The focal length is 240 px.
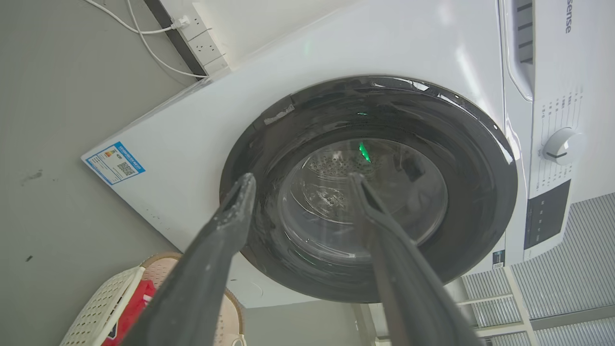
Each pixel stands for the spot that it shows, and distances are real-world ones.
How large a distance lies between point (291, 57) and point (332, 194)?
27.8 cm

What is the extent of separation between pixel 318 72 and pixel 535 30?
26.9cm

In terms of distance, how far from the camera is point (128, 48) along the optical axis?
0.695 metres

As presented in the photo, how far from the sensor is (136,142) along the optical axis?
0.413m

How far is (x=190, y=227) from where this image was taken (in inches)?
20.88

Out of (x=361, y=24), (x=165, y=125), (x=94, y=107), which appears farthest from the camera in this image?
(x=94, y=107)

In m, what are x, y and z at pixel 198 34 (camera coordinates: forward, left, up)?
(0.862, 0.401, 0.486)

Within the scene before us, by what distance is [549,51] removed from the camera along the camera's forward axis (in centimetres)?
28.4

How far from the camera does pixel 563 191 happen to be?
16.82 inches

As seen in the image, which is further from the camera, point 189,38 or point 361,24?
point 189,38

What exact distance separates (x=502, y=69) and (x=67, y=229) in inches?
29.53

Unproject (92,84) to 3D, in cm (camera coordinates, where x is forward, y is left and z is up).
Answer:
(55.9, 52.7, 19.8)

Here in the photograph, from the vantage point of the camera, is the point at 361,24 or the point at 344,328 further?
the point at 344,328

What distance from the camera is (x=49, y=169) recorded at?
0.424 metres

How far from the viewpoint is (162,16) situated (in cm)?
86.4

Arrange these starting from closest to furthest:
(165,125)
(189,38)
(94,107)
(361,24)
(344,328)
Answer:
(361,24) → (165,125) → (94,107) → (189,38) → (344,328)

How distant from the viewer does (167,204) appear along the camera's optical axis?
0.495m

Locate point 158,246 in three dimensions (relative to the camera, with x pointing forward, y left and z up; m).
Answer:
(0.562, 0.357, -0.197)

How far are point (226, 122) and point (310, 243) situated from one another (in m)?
0.305

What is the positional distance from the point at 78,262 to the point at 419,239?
0.647 meters

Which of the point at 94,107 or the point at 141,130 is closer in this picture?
the point at 141,130

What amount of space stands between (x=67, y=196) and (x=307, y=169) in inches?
18.39

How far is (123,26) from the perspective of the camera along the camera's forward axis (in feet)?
2.333
